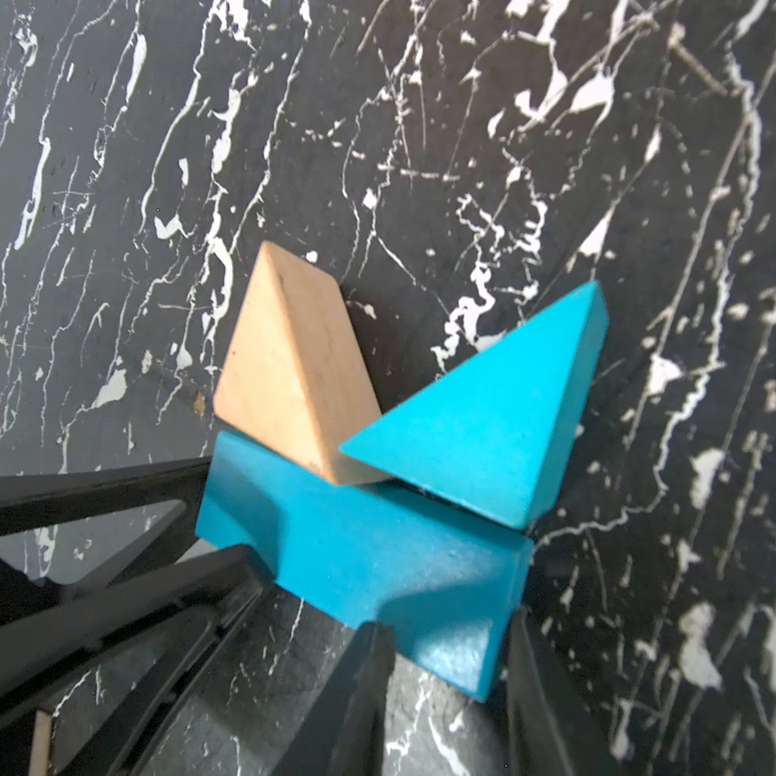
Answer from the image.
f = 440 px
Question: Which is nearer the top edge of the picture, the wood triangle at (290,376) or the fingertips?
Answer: the wood triangle at (290,376)

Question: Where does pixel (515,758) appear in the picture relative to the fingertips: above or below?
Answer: below

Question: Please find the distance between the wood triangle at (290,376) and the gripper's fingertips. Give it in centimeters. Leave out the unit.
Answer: 6.4

